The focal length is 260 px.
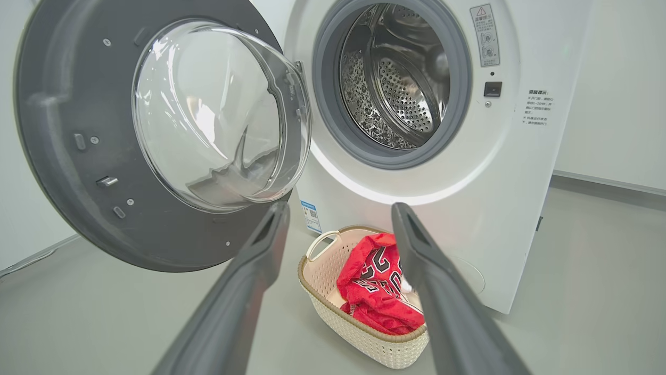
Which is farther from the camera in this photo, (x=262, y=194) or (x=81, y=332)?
(x=81, y=332)

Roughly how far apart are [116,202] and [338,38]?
17.41 inches

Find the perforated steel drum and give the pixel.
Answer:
[399,85]

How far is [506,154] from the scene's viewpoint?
15.48 inches

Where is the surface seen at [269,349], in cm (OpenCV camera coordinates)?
(-14.3, 36.0, 54.9)

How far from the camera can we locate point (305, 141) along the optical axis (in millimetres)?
491

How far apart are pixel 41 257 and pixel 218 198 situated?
1.177m

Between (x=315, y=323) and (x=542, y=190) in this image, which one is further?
(x=315, y=323)

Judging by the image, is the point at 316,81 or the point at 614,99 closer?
the point at 316,81

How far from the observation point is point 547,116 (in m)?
0.345

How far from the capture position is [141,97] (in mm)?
294

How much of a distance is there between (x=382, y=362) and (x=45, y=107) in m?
0.593

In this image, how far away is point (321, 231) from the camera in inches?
30.41

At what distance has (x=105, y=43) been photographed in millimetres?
260

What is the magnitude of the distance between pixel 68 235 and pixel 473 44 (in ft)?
4.771

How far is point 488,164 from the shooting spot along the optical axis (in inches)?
16.33

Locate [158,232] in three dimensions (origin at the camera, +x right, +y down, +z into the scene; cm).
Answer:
(-21.8, 5.6, 31.6)

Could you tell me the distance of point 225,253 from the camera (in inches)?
16.45
